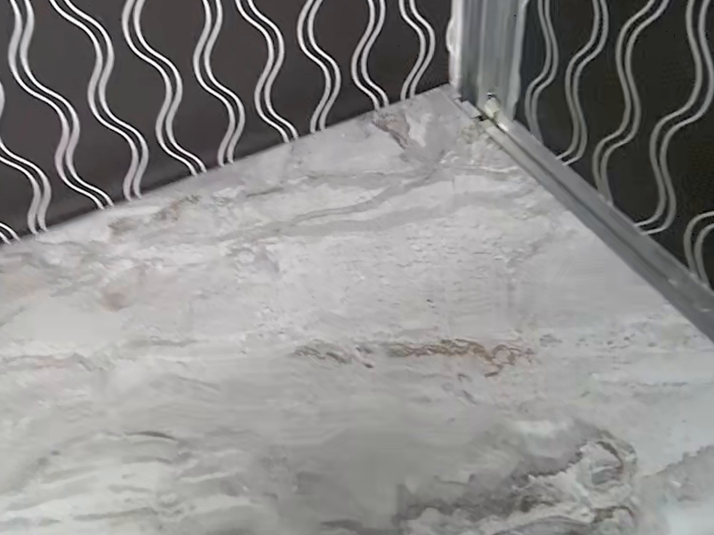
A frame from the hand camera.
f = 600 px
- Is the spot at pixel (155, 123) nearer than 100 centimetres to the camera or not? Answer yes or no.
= yes
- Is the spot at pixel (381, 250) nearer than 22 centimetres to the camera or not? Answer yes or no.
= no
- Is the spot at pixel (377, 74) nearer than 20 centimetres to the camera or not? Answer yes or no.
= no
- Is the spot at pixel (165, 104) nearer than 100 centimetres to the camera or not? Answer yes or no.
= yes
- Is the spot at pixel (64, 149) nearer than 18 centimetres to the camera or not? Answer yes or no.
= no
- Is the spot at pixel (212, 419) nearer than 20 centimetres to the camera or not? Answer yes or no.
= no
